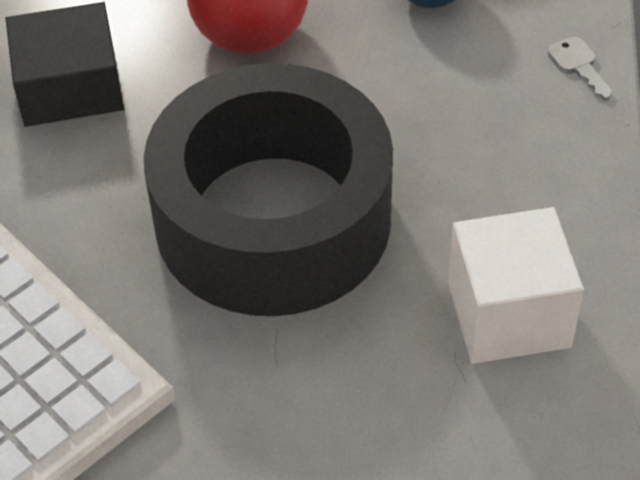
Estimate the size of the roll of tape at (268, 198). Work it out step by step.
Actual size: about 12.1 cm
Endpoints: (268, 63), (268, 315)
Apparent size = 315 - 63 = 252 px
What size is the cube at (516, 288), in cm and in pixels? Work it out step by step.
Actual size: about 6.2 cm
Endpoints: (504, 215), (527, 354)
Apparent size = sqrt((527 - 504)^2 + (354 - 215)^2) = 141 px
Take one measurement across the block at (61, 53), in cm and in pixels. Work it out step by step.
Actual size: about 5.6 cm
Endpoints: (54, 9), (72, 118)
Apparent size = sqrt((72 - 54)^2 + (118 - 9)^2) = 110 px
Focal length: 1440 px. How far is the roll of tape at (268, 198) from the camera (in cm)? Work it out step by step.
Distance from the camera = focal length * actual size / apparent size = 1440 * 12.1 / 252 = 69.1 cm
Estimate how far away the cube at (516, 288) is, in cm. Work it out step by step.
Distance from the camera = focal length * actual size / apparent size = 1440 * 6.2 / 141 = 63.3 cm
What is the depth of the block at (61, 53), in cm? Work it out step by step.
Distance from the camera = focal length * actual size / apparent size = 1440 * 5.6 / 110 = 73.3 cm
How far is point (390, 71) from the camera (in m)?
0.74
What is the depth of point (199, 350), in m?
0.64
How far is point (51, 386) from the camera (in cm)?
60.9
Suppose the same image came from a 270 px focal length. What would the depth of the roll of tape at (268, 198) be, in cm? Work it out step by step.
Distance from the camera = focal length * actual size / apparent size = 270 * 12.1 / 252 = 13.0 cm
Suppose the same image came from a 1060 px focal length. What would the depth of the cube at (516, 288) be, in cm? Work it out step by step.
Distance from the camera = focal length * actual size / apparent size = 1060 * 6.2 / 141 = 46.6 cm
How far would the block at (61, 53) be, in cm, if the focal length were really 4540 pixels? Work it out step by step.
Distance from the camera = focal length * actual size / apparent size = 4540 * 5.6 / 110 = 231.1 cm
